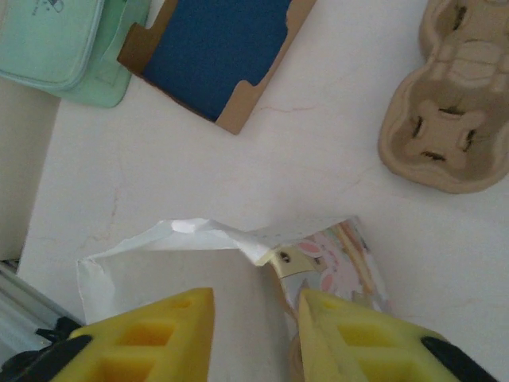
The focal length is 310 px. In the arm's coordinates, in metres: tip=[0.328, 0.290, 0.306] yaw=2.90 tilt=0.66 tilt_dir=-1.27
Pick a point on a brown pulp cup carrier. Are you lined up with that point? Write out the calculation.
Brown pulp cup carrier: at (444, 139)
Spot straight below the gripper: (280, 287)
Offset right in the image ~ 0.094 m
Offset up in the image ~ 0.103 m
Image right, in the arm's axes = (cos(yaw), sin(yaw)) = (cos(2.90), sin(2.90)) = (-0.971, 0.239)
Image up, in the arm's axes = (-sin(yaw), cos(yaw)) = (-0.239, -0.971)
Move = offset right * image right + offset up * image up = 0.094 * (-0.971, 0.239) + 0.103 * (-0.239, -0.971) = (-0.116, -0.078) m
Target = tip + move = (0.328, 0.290) + (-0.116, -0.078) = (0.212, 0.212) m
Length of the move = sqrt((-0.116)**2 + (-0.078)**2) = 0.140 m
Lined up (within 0.02 m)? 0.140 >= 0.02, so no
